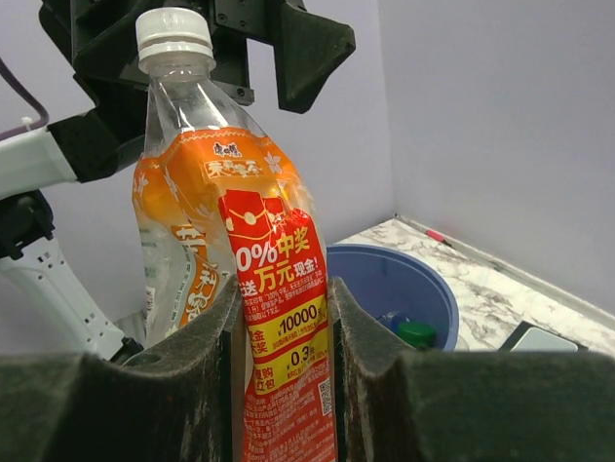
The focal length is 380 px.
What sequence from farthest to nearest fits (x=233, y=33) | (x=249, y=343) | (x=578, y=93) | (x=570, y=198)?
(x=570, y=198) → (x=578, y=93) → (x=233, y=33) → (x=249, y=343)

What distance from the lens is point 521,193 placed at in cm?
75.3

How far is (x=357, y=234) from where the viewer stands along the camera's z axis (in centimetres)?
105.3

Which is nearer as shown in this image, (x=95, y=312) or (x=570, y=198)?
(x=95, y=312)

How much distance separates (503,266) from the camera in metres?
0.836

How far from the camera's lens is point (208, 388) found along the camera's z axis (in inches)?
2.69

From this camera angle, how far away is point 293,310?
13.1 cm

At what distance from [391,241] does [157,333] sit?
2.870ft

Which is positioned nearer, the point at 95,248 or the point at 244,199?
the point at 244,199

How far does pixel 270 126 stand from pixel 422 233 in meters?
0.476

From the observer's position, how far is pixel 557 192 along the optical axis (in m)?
0.685

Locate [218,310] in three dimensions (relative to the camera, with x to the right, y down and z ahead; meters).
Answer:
(-0.025, 0.022, 0.106)

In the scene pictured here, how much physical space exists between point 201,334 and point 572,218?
776 millimetres

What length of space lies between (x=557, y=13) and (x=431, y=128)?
345 millimetres

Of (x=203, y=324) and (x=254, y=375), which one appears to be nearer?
(x=203, y=324)

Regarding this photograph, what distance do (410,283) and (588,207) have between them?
0.431 meters

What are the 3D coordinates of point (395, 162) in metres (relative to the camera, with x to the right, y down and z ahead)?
(0.246, -0.193, 1.071)

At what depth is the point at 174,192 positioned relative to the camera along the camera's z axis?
143mm

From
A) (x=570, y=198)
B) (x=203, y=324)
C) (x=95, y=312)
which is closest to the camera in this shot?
(x=203, y=324)

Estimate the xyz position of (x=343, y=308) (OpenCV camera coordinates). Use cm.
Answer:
(1.0, 2.1, 10.6)

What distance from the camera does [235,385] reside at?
0.303 ft

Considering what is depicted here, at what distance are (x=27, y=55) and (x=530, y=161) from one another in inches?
35.37

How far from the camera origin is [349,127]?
979 millimetres
